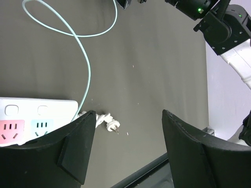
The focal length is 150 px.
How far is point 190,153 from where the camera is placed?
0.260 feet

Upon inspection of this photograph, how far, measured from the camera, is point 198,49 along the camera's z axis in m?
0.706

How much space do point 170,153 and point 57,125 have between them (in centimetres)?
21.6

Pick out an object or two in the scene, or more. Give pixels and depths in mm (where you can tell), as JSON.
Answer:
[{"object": "short coiled white cord", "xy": [108, 121]}, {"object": "power strip", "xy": [39, 118], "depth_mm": 248}]

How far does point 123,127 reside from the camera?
406 mm

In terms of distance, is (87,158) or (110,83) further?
(110,83)

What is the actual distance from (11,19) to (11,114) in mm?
154

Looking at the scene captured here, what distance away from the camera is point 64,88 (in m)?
0.303

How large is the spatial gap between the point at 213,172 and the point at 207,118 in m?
0.823

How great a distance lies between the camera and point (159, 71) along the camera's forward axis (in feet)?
1.677

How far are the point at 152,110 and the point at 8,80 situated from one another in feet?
1.220

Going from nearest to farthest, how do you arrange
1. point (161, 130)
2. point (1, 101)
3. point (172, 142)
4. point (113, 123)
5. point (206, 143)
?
point (206, 143)
point (172, 142)
point (1, 101)
point (113, 123)
point (161, 130)

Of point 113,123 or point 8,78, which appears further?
point 113,123

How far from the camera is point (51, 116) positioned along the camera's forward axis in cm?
26.1

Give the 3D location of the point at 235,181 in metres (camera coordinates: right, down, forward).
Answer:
(0.036, 0.030, 0.051)

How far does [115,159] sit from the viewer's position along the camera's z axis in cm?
39.1

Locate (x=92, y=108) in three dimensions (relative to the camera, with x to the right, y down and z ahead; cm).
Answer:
(-7.8, 3.3, 34.6)

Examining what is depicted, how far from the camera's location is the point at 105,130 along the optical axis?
1.209 feet
